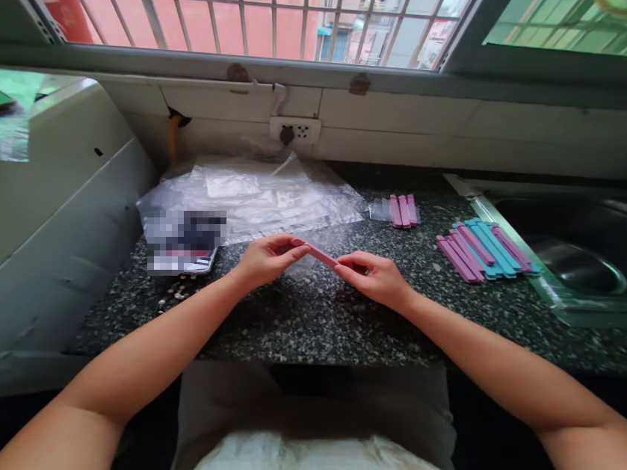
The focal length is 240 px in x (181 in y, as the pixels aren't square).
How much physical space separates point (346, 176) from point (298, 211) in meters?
0.22

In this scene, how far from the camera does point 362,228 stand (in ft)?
1.53

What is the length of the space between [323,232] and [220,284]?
231mm

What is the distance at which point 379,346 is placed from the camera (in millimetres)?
308

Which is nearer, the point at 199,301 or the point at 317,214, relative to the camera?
the point at 199,301

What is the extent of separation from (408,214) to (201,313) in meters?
0.43

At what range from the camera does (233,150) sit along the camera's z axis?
574 mm

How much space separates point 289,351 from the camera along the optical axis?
289 millimetres

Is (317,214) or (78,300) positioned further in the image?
(317,214)

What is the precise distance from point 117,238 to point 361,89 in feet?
1.99

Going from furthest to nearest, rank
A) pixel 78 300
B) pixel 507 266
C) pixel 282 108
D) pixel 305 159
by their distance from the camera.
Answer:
pixel 305 159 > pixel 282 108 > pixel 507 266 > pixel 78 300

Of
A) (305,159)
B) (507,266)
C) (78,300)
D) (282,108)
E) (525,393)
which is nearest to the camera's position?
(525,393)

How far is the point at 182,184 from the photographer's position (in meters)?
0.48

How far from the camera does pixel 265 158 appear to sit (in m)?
0.59

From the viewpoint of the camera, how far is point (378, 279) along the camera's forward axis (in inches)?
11.91

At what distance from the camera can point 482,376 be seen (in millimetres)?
269

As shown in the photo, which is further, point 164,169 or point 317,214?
point 164,169

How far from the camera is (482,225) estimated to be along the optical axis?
19.04 inches

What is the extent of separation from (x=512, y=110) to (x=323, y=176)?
1.404ft

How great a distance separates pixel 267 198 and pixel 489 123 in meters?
0.56

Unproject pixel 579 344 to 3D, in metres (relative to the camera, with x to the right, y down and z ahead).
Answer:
(0.364, 0.200, 0.351)

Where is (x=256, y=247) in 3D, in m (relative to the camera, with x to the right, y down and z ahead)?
(-0.072, 0.020, 0.292)

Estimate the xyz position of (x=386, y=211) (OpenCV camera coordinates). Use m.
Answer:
(0.150, -0.064, 0.506)
